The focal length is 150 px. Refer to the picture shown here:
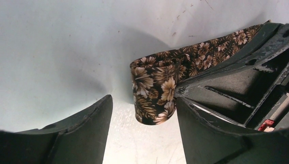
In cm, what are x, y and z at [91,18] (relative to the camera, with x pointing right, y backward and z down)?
(-4.8, -12.8, -5.6)

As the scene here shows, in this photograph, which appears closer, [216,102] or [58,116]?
[58,116]

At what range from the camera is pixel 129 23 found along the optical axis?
0.148 metres

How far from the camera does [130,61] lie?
0.524ft

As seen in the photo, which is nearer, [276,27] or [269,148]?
[269,148]

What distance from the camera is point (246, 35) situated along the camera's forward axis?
25.8 centimetres

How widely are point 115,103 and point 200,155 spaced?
10.4 centimetres

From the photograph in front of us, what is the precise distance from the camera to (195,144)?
3.71 inches

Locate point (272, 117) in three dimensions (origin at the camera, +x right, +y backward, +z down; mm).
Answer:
(115, -131, 32)

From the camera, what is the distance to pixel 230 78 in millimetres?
144

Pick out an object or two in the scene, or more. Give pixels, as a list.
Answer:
- brown tie (153,92)

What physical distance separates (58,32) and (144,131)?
0.152m

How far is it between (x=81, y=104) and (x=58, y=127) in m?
0.074

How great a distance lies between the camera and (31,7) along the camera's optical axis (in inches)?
4.13

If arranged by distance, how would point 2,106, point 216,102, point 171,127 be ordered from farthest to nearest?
point 171,127 → point 216,102 → point 2,106

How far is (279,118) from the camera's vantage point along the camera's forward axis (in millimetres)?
131

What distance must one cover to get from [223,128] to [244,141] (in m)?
0.023

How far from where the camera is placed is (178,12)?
0.579 feet
